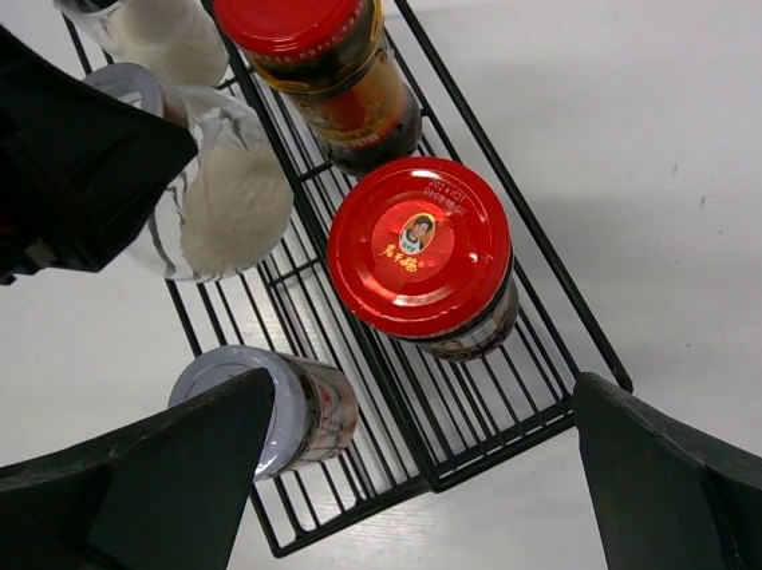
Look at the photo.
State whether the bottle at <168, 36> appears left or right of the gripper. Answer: left
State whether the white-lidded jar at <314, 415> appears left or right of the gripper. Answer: left
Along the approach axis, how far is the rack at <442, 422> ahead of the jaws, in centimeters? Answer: 13.6 centimeters
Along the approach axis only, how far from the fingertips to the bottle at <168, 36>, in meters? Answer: 0.250 meters
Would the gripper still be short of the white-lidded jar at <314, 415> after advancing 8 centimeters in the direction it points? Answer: no
